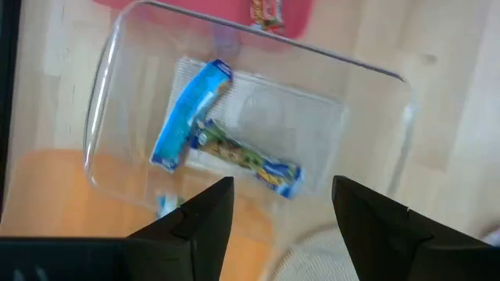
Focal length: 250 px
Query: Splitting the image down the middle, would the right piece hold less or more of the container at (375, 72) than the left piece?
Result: More.
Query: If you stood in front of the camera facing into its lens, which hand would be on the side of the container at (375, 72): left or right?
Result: Left.
